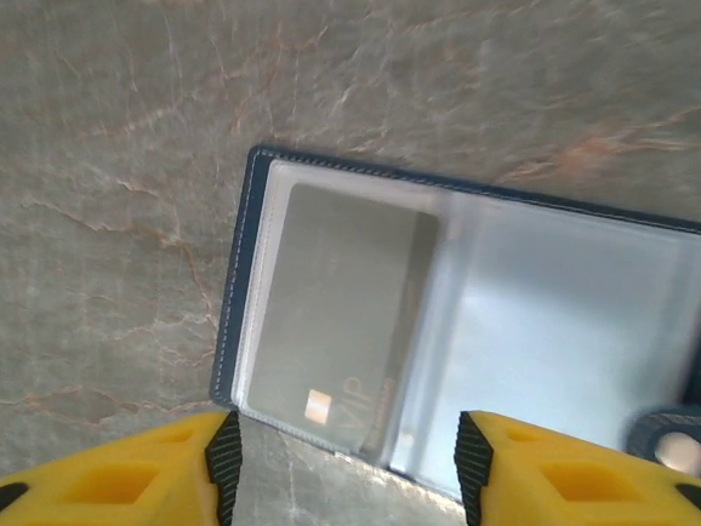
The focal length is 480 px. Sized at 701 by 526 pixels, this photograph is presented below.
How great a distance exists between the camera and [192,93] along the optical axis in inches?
7.51

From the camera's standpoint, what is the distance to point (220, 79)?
185 mm

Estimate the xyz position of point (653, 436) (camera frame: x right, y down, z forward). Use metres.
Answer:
(0.075, 0.043, 0.118)

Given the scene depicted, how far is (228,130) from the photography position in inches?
7.30

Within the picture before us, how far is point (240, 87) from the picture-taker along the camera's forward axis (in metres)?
0.182

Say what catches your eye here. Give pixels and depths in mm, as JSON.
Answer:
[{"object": "credit card", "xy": [332, 313], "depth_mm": 163}, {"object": "card holder", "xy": [586, 295], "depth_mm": 135}]

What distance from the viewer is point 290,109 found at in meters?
0.175

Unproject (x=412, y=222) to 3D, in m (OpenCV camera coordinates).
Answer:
(0.020, -0.013, 0.152)

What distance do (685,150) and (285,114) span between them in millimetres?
129

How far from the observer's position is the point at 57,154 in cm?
22.1

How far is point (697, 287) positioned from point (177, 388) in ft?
0.623

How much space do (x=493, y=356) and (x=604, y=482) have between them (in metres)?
0.077

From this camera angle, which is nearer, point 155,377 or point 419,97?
point 419,97

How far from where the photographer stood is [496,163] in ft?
0.493

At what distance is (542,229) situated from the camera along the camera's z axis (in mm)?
138

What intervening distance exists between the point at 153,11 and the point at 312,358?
0.158 metres

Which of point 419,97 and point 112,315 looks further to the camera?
point 112,315

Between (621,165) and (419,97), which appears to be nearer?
(621,165)
